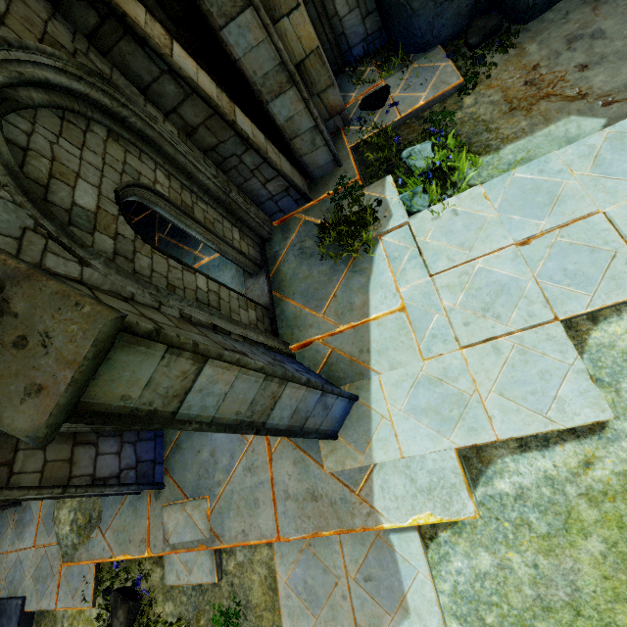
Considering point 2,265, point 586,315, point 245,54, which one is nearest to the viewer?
point 2,265

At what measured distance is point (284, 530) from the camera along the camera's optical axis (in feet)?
14.9

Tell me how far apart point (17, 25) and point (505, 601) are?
24.3ft

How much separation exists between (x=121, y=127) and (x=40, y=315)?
10.8 ft

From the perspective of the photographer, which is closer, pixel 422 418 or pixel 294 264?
pixel 422 418

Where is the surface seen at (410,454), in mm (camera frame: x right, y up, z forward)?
(1268, -1829, 4078)

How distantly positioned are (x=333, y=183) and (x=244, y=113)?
197 cm

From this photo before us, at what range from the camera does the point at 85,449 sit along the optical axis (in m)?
4.89

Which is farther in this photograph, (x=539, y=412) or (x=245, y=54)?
(x=245, y=54)

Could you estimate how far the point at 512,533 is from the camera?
3.56m

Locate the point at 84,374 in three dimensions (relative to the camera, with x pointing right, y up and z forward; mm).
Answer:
(-1271, -340, 1741)

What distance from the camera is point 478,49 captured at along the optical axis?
580 cm

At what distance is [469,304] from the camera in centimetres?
430

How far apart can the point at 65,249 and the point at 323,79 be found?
535 cm

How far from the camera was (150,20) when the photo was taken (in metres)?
3.80

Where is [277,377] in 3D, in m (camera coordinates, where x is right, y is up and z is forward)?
(-0.36, -0.65, 3.15)

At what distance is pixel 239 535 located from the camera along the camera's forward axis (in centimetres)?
481

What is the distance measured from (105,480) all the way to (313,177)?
21.3 feet

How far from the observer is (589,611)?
3.13 metres

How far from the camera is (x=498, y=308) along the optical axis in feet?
13.5

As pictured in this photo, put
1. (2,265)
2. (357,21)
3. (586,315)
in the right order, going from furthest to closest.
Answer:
1. (357,21)
2. (586,315)
3. (2,265)

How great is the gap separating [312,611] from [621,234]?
6.22m

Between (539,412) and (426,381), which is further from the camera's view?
(426,381)
